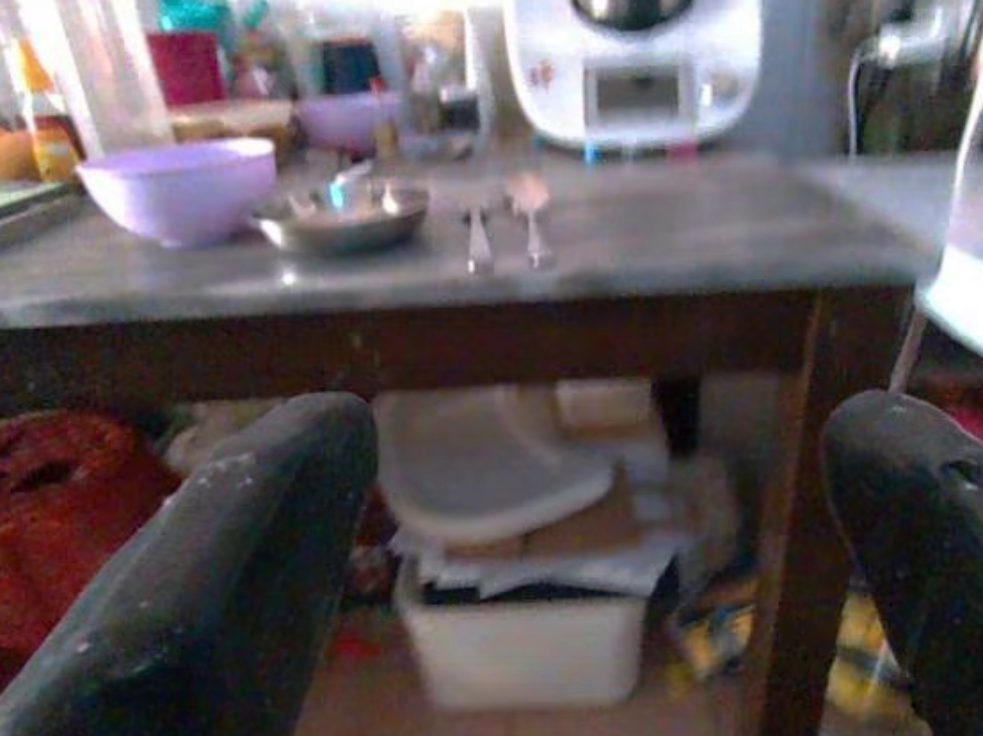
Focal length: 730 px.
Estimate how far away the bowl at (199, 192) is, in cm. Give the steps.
True size ≈ 13.1 cm
Endpoints: (97, 204), (273, 185)
Size in the image = √((273 − 97)² + (204 − 185)²) = 177 px
Distance from the camera = focal length × true size / size in the image = 730 × 13.1 / 177 = 54.0 cm
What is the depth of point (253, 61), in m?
0.984
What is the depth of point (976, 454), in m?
0.076
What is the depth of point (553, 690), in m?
0.942
